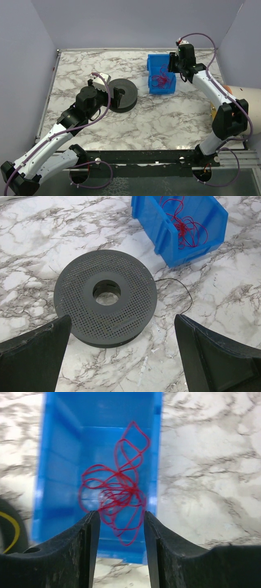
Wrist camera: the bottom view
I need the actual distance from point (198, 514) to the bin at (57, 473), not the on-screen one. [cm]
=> Looks like 23.8 centimeters.
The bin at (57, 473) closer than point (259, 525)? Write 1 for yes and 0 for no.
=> 1
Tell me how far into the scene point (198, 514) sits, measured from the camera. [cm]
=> It's roughly 31.8 centimeters from the lens.
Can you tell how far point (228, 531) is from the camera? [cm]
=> Maybe 31.3 centimeters.
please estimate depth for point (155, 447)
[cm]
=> That's 21.9 centimeters.
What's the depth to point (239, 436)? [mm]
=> 322 millimeters from the camera.
